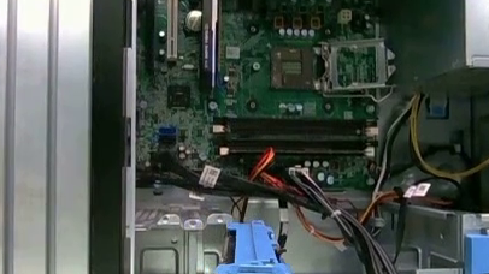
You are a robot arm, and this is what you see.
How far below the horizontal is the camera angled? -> Approx. 82°
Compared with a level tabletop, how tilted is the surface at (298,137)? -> Approx. 7°
